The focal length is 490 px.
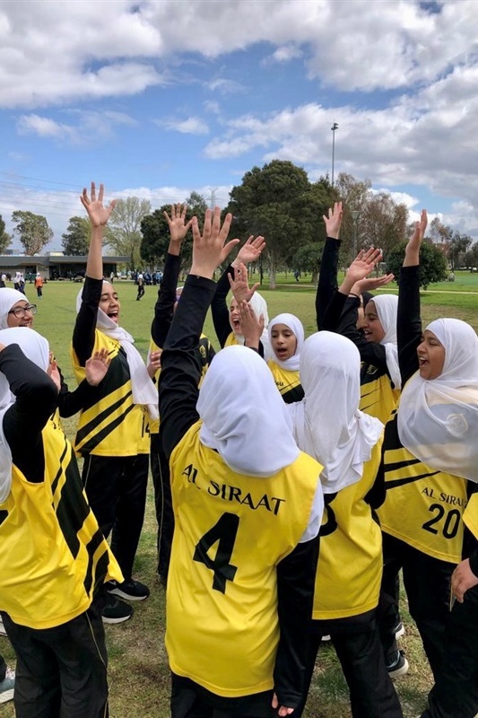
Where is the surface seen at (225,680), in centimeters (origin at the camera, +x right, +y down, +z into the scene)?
(-5, 109, 168)

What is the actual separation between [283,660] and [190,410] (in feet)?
3.06

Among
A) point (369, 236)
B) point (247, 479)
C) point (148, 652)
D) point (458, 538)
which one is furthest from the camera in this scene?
point (369, 236)

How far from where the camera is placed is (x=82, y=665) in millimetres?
2027

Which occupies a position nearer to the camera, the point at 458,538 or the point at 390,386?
the point at 458,538

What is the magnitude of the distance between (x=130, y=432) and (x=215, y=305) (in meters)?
1.56

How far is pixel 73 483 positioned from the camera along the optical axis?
83.8 inches

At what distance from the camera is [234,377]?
1.53 m

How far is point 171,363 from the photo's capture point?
6.76 ft

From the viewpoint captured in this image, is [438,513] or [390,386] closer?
[438,513]

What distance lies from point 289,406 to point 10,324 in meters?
2.08

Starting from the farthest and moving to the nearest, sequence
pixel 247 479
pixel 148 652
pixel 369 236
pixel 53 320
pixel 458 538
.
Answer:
pixel 369 236 > pixel 53 320 > pixel 148 652 > pixel 458 538 > pixel 247 479

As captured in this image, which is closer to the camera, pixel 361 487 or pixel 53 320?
pixel 361 487

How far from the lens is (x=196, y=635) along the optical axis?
1.69 meters

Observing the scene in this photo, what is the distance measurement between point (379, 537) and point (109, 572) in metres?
1.25

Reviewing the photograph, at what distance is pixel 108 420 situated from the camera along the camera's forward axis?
331cm

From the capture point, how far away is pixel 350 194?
4603cm

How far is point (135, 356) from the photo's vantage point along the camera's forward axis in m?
3.55

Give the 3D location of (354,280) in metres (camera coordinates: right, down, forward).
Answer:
(0.82, -0.56, 3.50)

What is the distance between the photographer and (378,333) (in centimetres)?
349

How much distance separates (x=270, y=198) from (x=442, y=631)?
3958cm

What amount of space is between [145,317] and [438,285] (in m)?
30.3

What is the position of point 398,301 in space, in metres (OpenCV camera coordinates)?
(0.92, -0.33, 2.85)
